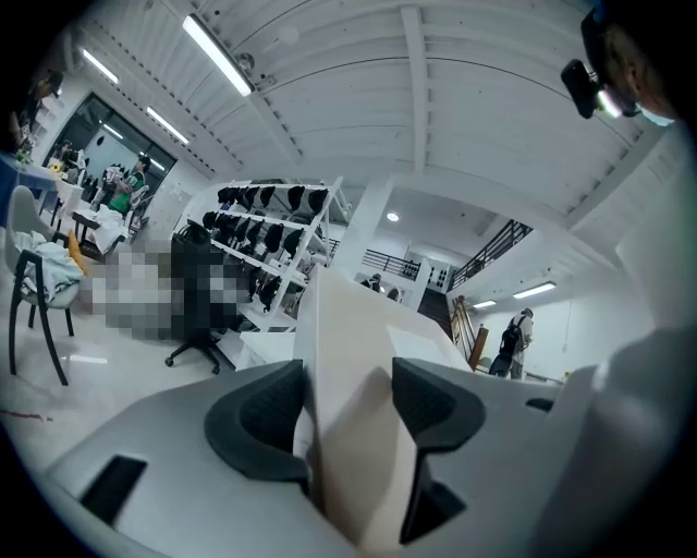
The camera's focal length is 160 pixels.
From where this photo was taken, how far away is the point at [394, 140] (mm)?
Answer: 1570 millimeters
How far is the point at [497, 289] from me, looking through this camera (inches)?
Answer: 138.4 inches
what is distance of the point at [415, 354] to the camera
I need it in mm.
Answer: 125 millimeters
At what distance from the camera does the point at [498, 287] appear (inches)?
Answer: 133.3 inches
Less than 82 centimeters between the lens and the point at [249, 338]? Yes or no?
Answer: yes
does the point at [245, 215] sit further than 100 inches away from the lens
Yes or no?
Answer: no
